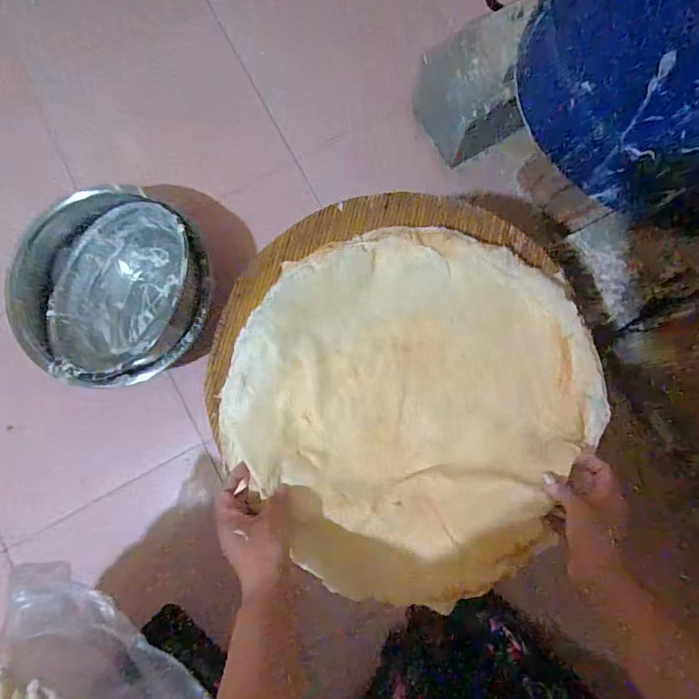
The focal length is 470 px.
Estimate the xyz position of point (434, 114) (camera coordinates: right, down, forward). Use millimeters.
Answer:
(185, -515, 1022)

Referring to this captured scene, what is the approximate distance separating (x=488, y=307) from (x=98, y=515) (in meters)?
1.000

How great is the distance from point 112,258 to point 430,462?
879 mm

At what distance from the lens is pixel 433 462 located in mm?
554

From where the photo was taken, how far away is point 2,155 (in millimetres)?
1071

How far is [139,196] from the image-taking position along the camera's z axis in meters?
0.960

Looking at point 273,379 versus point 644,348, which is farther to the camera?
point 644,348

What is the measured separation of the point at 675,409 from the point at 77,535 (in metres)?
1.261

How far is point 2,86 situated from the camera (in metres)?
1.024

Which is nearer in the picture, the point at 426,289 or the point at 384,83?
the point at 426,289

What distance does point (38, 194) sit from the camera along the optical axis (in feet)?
3.846

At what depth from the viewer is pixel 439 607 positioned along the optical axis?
0.538 m

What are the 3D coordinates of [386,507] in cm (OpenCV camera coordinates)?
(4.3, 18.4, 54.1)

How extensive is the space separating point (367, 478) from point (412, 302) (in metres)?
0.219

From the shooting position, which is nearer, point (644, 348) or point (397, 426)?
point (397, 426)

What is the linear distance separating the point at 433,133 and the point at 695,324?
2.167 ft

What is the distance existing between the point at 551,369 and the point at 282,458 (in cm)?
33.8

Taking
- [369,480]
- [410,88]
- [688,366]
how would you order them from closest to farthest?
[369,480] < [688,366] < [410,88]

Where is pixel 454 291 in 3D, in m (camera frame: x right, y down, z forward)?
(0.129, -0.071, 0.572)

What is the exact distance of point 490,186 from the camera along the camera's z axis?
1.111m

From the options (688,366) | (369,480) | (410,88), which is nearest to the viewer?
(369,480)

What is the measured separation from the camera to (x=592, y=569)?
0.494 metres

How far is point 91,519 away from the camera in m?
1.072
